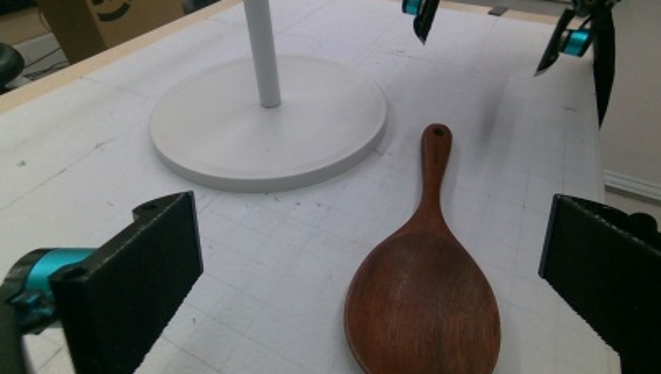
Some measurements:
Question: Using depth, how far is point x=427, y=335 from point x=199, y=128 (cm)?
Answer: Around 22.9 centimetres, point to point.

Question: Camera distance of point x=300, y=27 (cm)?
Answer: Close to 49.5 centimetres.

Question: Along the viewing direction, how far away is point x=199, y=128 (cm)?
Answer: Approximately 28.9 centimetres.

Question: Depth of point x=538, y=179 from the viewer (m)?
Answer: Its depth is about 0.261 metres.

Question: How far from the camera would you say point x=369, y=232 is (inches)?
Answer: 8.8 inches from the camera.

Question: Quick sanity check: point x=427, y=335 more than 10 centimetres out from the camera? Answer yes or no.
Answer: yes

